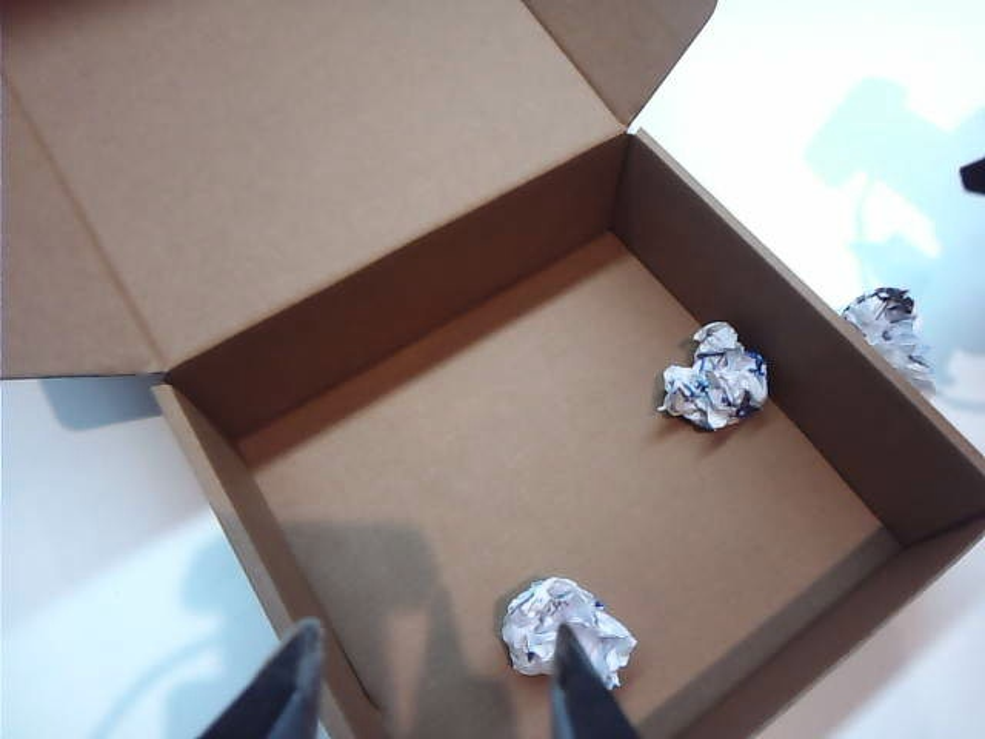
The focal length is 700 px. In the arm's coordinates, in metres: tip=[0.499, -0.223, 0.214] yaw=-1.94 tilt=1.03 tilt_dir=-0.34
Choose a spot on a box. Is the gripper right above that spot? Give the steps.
Box: pixel (408, 273)
Going straight down, the gripper lands at: (491, 728)
Gap right in the picture ≈ -0.033 m
Gap up in the picture ≈ 0.149 m
Picture right, in the arm's axes = (cos(yaw), sin(yaw)) = (cos(-1.94), sin(-1.94)) = (-0.361, -0.933)
Picture up, in the arm's axes = (-sin(yaw), cos(yaw)) = (0.933, -0.361)
Move = gap right × picture right + gap up × picture up = -0.033 × (-0.361, -0.933) + 0.149 × (0.933, -0.361) = (0.151, -0.023) m
Goal = tip + move = (0.499, -0.223) + (0.151, -0.023) = (0.650, -0.246) m
Length of the move = √(0.151² + (-0.023)²) = 0.153 m
Lined up (within 0.02 m)? 0.153 ≥ 0.02, so no
